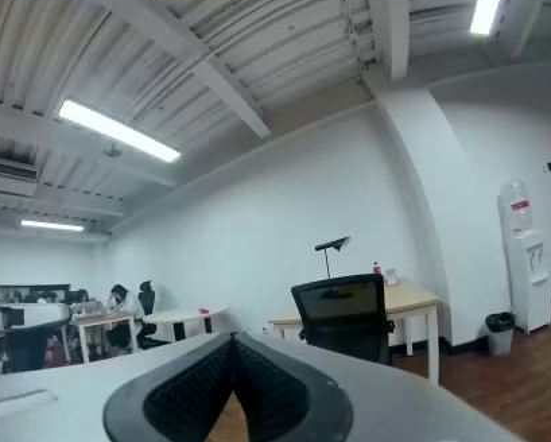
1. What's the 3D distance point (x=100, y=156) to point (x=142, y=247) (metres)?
2.01 metres
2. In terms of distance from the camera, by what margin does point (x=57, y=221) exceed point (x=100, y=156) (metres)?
1.23 metres
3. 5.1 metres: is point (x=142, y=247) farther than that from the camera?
nope
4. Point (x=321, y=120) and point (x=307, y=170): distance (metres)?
0.61 metres
